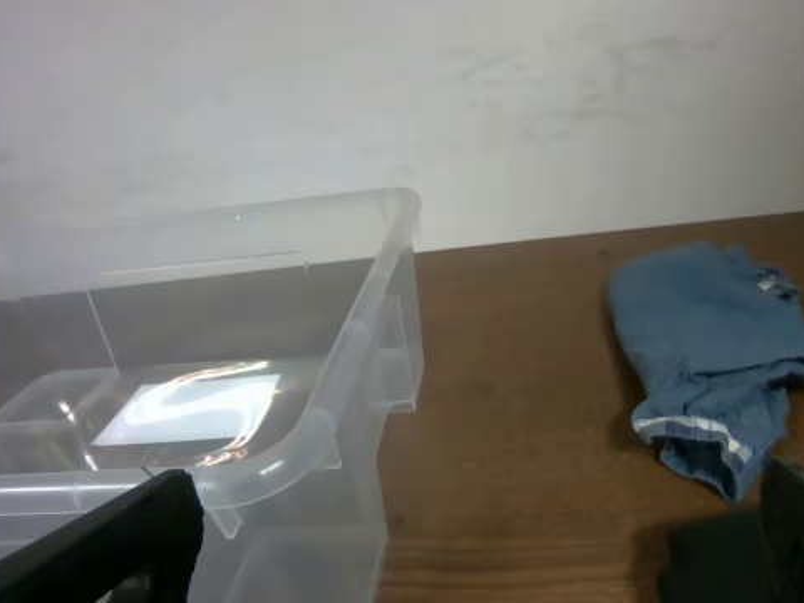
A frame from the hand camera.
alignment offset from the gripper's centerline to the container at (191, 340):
225 mm to the left and 149 mm down
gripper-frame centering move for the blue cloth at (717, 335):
175 mm to the right and 104 mm down
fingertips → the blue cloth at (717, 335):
326 mm
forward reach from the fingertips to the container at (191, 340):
325 mm
